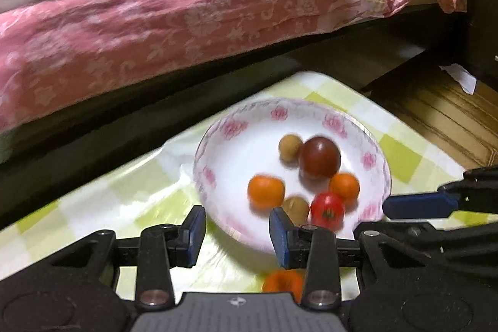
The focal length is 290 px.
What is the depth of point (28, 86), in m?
0.203
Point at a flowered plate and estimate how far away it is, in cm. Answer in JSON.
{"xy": [238, 147], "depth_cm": 29.3}
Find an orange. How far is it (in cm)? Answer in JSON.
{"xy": [265, 191], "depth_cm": 23.4}
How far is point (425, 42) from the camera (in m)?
0.752
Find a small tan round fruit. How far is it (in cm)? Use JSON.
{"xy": [289, 147], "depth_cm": 27.4}
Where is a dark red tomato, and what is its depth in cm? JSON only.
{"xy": [327, 208], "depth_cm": 21.3}
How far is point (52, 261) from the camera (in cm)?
6.8
